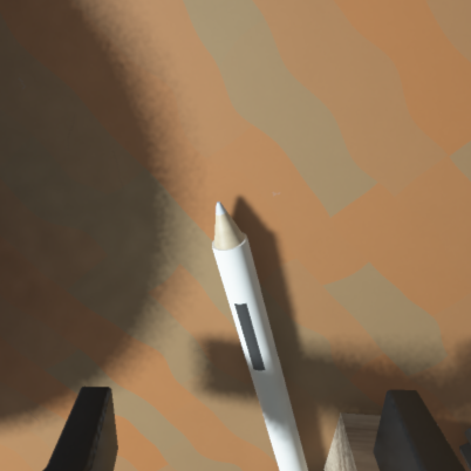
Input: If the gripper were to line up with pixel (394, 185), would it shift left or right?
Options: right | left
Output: right
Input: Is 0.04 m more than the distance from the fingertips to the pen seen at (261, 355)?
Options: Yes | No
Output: Yes
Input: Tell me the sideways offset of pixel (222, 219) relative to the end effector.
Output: Left 0.007 m.
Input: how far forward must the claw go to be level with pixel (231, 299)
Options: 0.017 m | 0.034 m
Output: 0.017 m
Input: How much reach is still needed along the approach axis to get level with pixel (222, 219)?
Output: 0.018 m.
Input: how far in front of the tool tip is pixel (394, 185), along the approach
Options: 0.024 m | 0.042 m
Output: 0.024 m
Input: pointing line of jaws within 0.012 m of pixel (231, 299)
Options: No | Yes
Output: No
